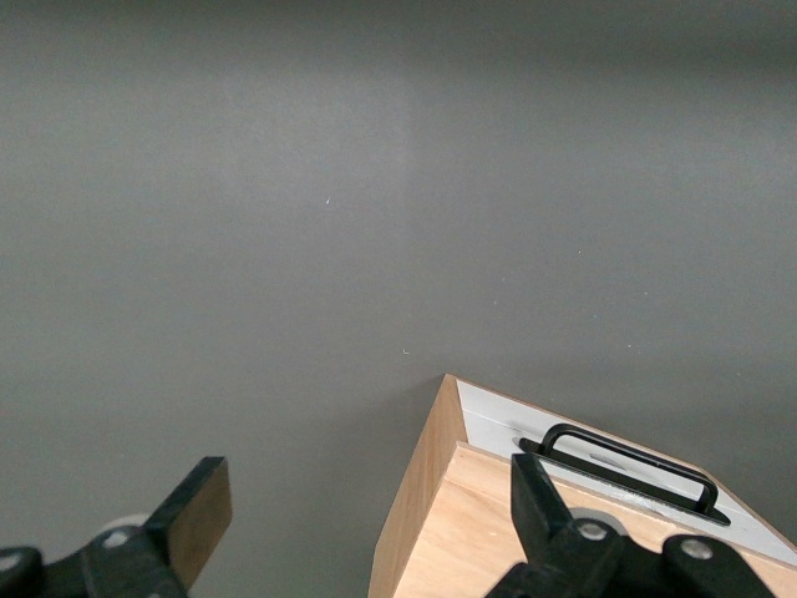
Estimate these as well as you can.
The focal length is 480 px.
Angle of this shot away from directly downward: 8°
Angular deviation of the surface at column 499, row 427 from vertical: 0°
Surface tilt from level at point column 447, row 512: 2°
